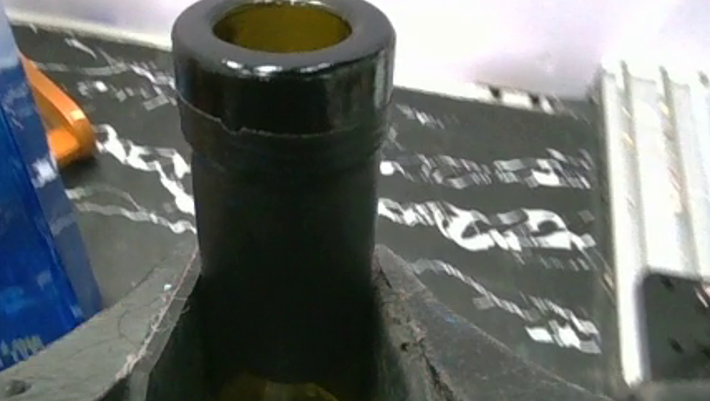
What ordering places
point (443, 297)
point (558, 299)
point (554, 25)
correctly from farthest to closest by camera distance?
point (554, 25) > point (558, 299) > point (443, 297)

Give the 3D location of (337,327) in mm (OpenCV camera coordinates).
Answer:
(-3, 20, 114)

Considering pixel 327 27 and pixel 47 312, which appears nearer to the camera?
pixel 327 27

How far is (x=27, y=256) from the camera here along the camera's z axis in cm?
27.6

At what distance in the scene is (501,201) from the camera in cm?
46.4

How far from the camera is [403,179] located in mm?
468

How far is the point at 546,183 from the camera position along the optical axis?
1.567 feet

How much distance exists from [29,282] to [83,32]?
1.009 feet

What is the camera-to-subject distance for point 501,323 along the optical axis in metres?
0.103

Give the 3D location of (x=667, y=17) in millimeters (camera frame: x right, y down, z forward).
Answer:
(216, -128, 508)

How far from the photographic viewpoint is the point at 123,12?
1.867 ft

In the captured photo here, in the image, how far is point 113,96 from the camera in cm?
49.2

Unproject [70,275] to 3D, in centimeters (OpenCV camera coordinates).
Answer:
(-12.3, 3.2, 30.2)

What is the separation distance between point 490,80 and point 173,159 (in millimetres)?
256

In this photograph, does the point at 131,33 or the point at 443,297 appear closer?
the point at 443,297

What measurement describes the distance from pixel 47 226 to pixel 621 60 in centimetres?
43.0

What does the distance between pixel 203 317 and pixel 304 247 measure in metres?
0.026

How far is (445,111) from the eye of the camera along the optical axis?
1.682 feet

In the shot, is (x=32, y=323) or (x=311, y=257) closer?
(x=311, y=257)

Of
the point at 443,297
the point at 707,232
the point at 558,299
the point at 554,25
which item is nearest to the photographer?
the point at 443,297

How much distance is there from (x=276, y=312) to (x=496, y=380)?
38 mm

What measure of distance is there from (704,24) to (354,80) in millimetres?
493

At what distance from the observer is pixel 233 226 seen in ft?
0.335
